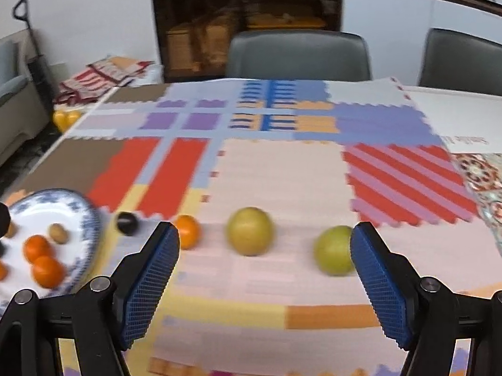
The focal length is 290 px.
Looking through the camera, which side of the dark plum does the yellow-green pear sit on, left or right? right
Would the yellow-green pear have to move rightward in the image to sit directly above or below the dark plum? no
